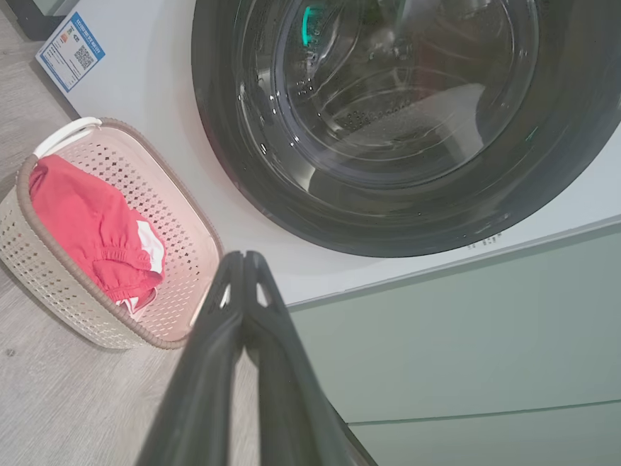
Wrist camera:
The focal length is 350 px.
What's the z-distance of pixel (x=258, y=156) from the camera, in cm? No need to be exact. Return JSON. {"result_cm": 50}
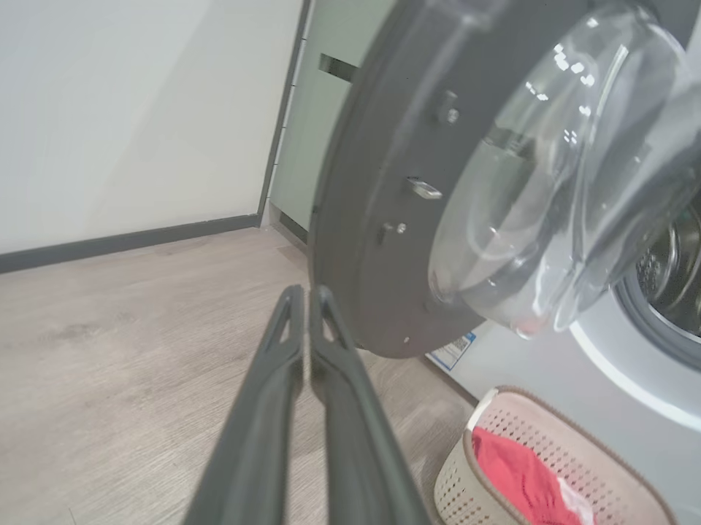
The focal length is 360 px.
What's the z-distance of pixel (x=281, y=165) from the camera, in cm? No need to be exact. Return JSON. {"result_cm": 101}
